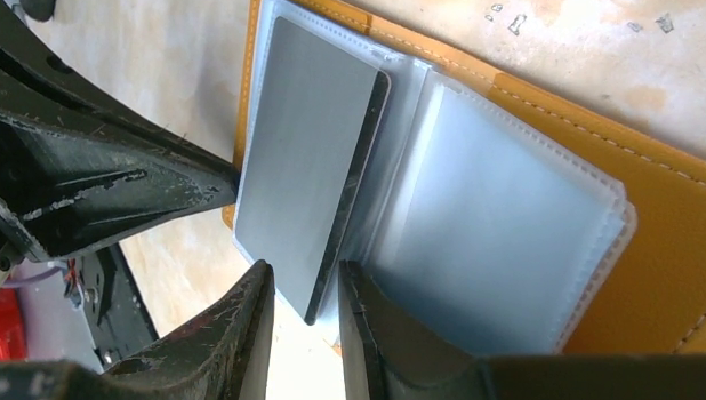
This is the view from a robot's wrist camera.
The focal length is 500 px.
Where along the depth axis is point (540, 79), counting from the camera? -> 107 mm
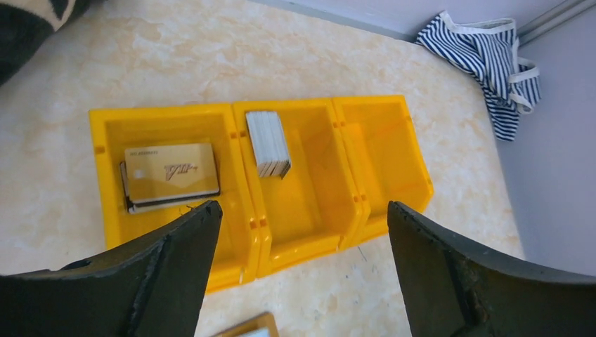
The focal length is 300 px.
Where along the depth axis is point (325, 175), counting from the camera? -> 374 mm
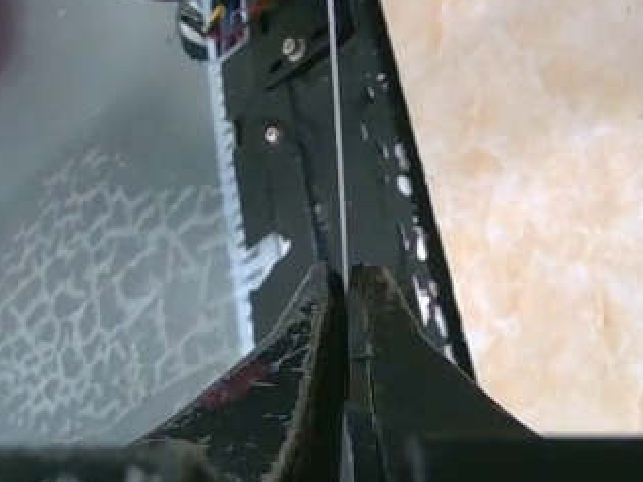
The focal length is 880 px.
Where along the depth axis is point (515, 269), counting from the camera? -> 370 mm
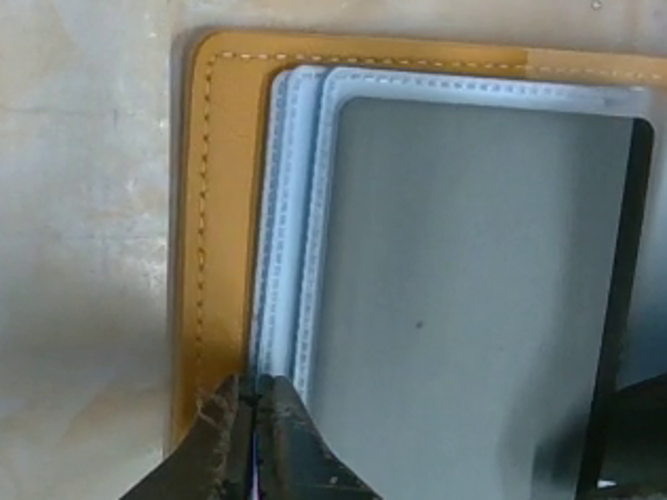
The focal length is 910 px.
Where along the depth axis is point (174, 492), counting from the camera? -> 93 mm
